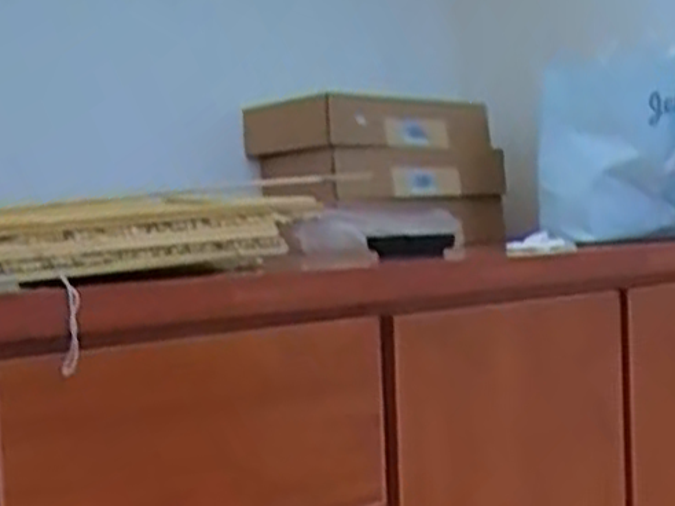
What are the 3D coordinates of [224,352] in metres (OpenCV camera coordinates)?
(-0.094, 0.083, 0.767)

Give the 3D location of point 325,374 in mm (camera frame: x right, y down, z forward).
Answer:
(-11, 110, 830)

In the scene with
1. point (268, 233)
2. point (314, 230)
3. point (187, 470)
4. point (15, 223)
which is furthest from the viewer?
point (314, 230)

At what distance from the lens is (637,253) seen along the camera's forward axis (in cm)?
116.5

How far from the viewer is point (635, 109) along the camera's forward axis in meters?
1.311

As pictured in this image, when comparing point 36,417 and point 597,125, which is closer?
point 36,417

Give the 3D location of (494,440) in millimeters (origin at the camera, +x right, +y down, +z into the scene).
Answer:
(164, 196, 956)

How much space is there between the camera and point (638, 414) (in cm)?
119.7

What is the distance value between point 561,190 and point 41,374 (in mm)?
891

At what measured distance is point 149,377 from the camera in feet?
2.390

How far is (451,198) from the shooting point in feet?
4.919

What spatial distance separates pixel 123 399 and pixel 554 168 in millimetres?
845

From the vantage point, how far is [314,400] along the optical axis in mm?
819

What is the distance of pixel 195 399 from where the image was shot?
75.2 centimetres

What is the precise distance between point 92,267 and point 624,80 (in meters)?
0.911

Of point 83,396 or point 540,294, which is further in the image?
point 540,294

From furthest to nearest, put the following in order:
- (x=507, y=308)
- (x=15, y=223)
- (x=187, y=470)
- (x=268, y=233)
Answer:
(x=507, y=308) > (x=268, y=233) > (x=187, y=470) > (x=15, y=223)

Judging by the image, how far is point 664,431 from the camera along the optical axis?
3.990 ft

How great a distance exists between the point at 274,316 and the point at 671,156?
0.756 meters

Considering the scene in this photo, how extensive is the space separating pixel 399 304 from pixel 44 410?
0.362 metres

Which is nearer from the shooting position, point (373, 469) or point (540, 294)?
point (373, 469)

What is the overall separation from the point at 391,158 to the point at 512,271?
0.528 meters

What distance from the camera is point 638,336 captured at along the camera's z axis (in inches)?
46.28
